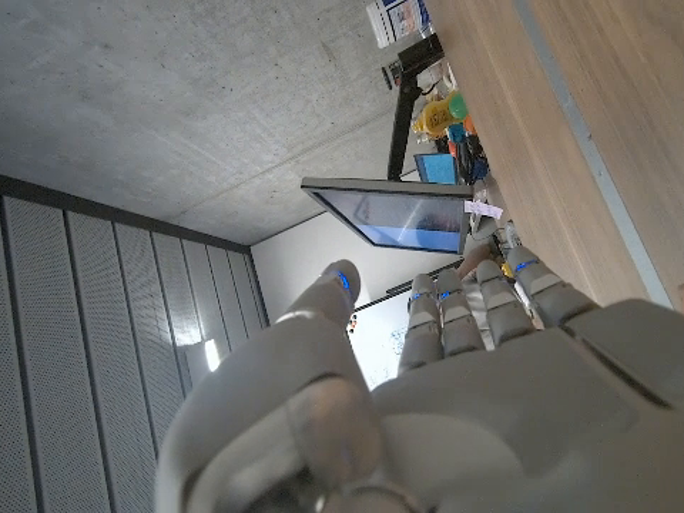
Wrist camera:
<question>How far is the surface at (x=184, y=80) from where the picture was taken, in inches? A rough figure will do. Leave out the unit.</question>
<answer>49</answer>
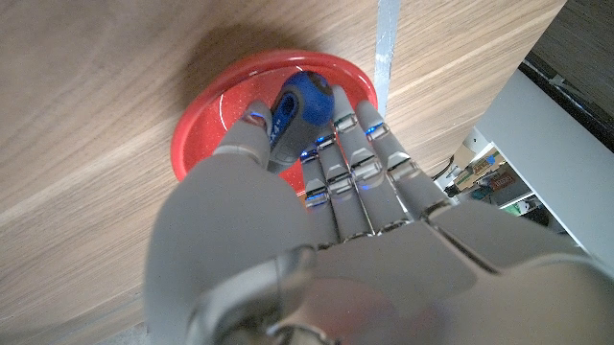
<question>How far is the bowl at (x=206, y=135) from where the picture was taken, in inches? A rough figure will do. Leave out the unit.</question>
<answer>7</answer>
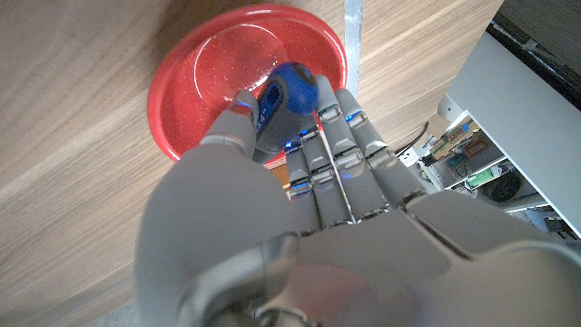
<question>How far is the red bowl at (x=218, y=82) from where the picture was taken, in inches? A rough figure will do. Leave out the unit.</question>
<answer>7</answer>
